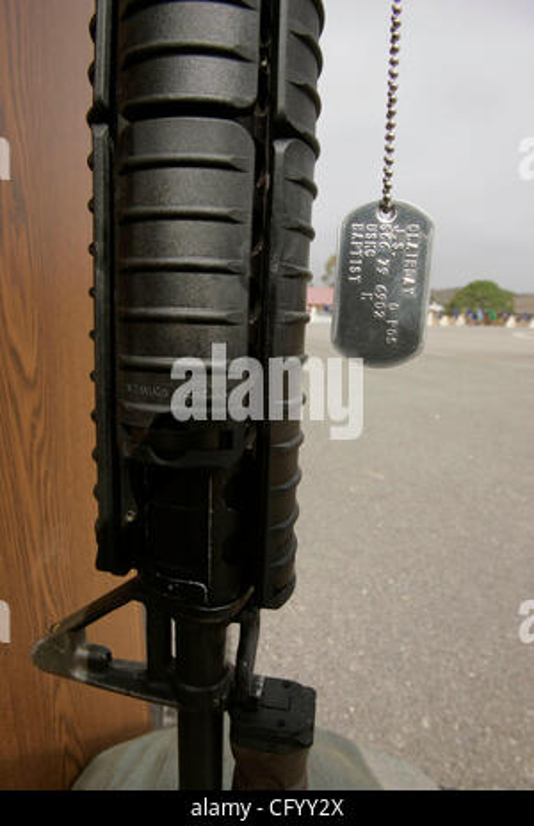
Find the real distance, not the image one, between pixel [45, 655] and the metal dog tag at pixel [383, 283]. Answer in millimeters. 163
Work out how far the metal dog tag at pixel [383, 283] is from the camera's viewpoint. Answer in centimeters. 17.8
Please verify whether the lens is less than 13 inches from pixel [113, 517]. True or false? True.
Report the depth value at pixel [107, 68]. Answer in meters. 0.149
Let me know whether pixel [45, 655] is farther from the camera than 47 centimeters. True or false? False.
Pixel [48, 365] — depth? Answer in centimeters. 23.5
